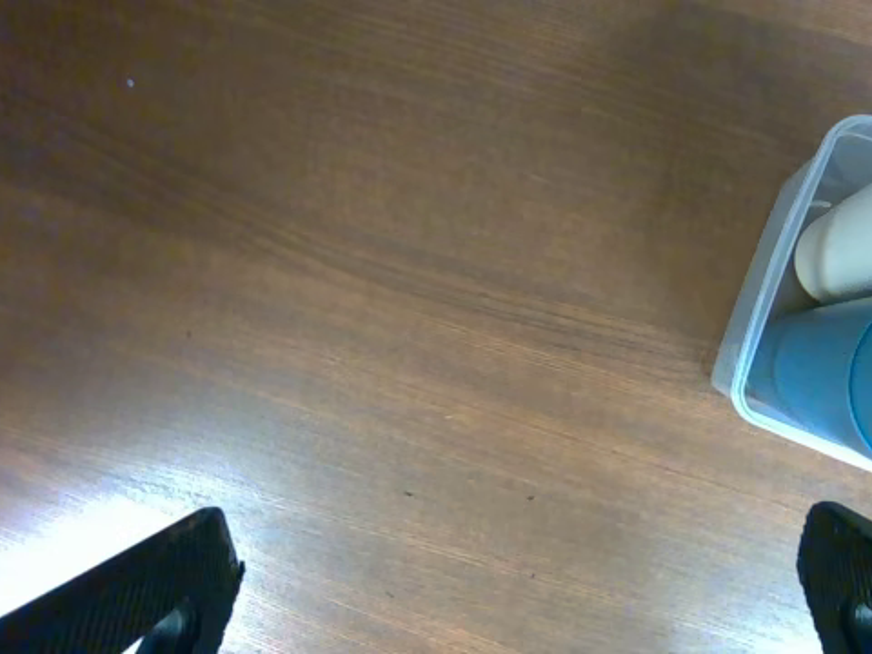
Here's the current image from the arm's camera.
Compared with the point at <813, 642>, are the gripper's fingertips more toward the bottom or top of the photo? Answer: top
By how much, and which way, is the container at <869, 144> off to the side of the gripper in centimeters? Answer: 19.6 cm right
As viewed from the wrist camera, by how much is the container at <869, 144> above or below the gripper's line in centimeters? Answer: 2.0 cm up
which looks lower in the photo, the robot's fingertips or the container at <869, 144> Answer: the robot's fingertips
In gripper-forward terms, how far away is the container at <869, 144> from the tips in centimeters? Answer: 27.3 cm
